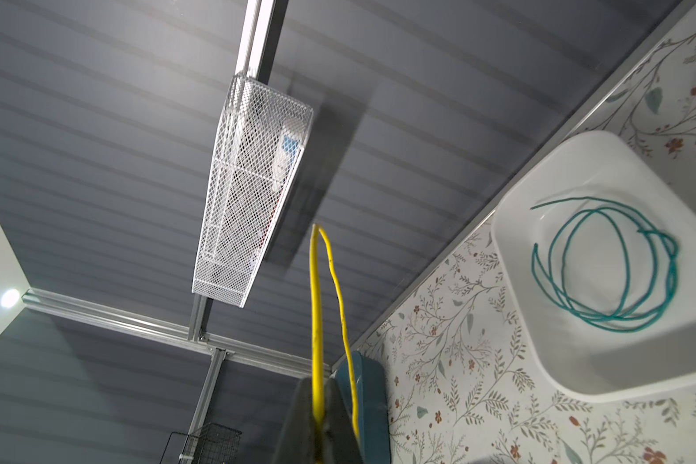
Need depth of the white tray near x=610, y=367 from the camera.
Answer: Somewhere near 292 millimetres.
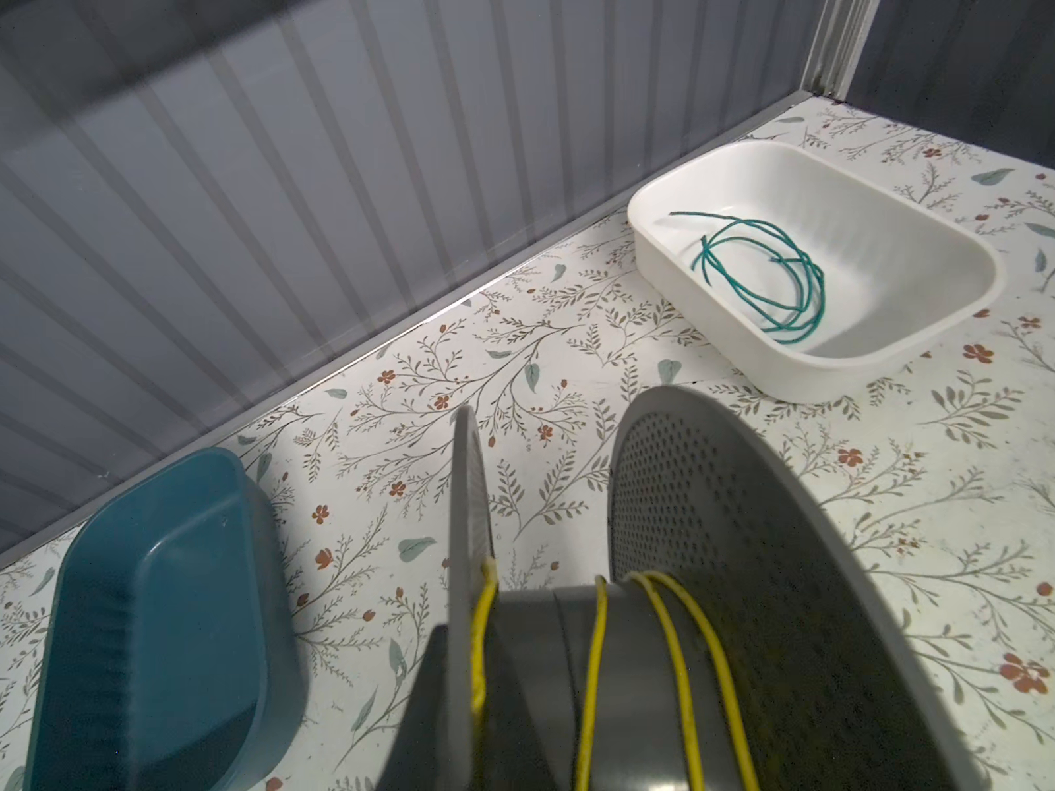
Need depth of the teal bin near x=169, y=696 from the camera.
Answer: Somewhere near 343 millimetres.
